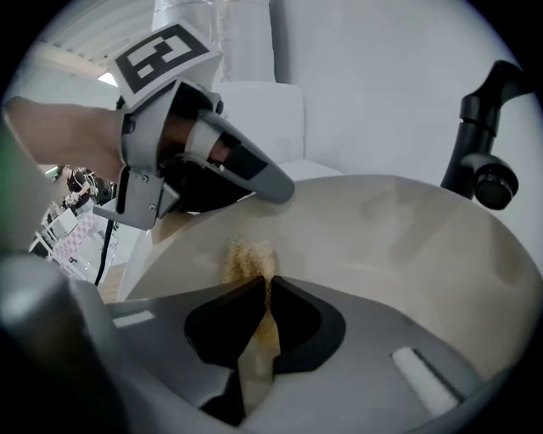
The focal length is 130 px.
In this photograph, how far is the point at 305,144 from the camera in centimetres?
37.9

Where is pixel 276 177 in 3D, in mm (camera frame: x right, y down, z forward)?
(5, -33, 109)

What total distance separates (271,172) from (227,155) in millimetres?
37

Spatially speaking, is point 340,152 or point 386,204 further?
point 340,152

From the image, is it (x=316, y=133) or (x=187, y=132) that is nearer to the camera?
(x=187, y=132)

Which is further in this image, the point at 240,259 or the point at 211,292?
the point at 240,259

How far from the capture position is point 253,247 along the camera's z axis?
12.1cm

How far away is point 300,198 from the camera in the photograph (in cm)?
13.9

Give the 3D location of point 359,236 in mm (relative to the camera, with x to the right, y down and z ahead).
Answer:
(104, 24, 131)

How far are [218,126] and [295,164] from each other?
302 mm

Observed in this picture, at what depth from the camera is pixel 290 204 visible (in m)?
0.141

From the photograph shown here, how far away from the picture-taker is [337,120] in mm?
246

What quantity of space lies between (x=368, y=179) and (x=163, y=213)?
197 millimetres

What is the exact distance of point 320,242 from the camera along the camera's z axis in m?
0.140

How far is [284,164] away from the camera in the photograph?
347 millimetres

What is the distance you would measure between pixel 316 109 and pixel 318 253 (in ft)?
1.215

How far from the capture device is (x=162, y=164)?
0.234 feet

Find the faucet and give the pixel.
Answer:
(479, 145)
